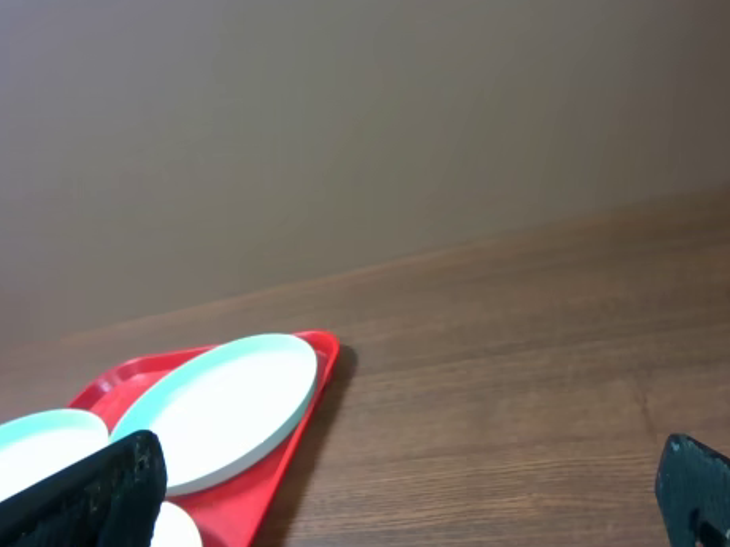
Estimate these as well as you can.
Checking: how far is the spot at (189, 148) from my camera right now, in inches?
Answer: Estimated at 24.4 in.
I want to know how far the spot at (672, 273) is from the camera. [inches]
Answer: 16.4 in, roughly.
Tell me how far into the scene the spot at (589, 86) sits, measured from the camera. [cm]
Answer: Roughly 50.5 cm from the viewpoint.
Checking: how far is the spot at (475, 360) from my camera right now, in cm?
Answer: It's about 40.9 cm away.
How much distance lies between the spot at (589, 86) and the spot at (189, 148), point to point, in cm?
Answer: Roughly 45.1 cm.
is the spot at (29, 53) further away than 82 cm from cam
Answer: no
